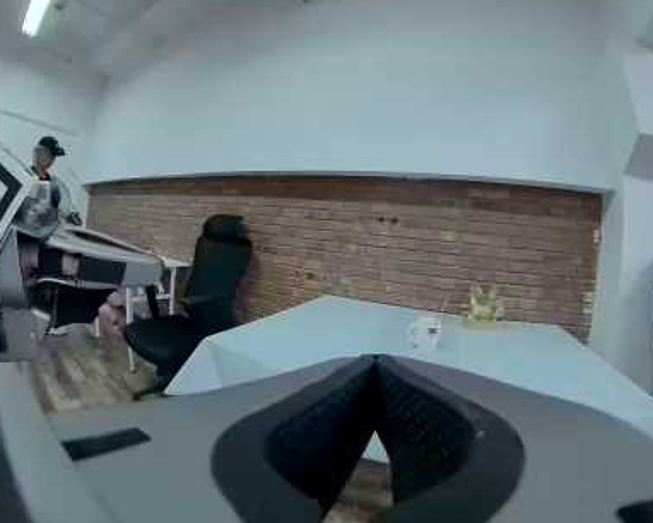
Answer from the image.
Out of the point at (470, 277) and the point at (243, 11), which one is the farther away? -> point at (243, 11)
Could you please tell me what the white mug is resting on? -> The white mug is resting on the pale table.
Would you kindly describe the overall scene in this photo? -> The photo shows an indoor room with white upper walls, a section of exposed brick and a wood-look floor. A pale table holds a mug and a small plant, with a black office chair nearby. Part of a robot and a figure in a dark cap can be seen on the left, and dark gripper parts fill the foreground.
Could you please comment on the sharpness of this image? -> Somewhat soft, with little fine detail.
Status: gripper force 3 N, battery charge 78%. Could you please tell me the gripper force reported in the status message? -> 3 N.
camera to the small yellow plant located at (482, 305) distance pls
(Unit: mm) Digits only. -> 953
